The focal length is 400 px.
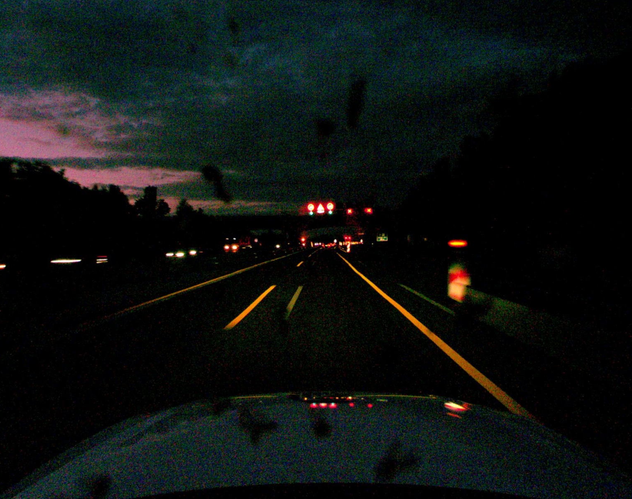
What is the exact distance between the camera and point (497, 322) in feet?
21.9

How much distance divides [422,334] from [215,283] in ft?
34.6

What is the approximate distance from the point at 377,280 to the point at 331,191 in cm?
6117

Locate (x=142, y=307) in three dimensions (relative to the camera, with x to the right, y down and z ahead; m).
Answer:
(-4.23, 1.39, 9.87)

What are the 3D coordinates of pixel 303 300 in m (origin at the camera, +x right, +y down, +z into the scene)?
(-0.33, 1.31, 10.64)

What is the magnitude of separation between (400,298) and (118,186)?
80.3m

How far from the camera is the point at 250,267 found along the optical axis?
81.9ft

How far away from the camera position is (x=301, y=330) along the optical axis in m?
6.96

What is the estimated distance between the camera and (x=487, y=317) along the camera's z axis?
23.1 feet

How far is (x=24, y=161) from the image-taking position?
4935 centimetres

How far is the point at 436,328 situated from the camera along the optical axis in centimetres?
698

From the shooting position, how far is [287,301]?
34.7ft

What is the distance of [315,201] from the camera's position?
7570 centimetres

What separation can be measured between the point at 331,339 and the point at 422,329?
1.63 metres

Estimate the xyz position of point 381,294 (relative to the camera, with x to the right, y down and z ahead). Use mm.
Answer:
(1836, 1243, 11273)

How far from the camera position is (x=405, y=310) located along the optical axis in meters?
8.78
